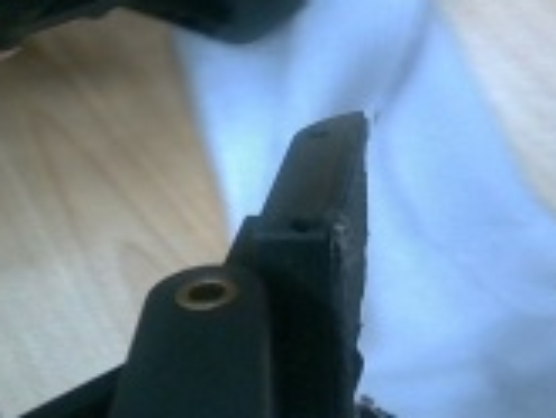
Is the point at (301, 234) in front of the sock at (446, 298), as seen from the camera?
yes

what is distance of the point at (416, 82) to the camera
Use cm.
18.8 centimeters

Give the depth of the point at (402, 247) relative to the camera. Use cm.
17.5 centimeters

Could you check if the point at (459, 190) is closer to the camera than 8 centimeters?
no

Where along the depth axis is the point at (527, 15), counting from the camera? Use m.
0.191 meters

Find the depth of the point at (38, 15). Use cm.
16.0 centimeters

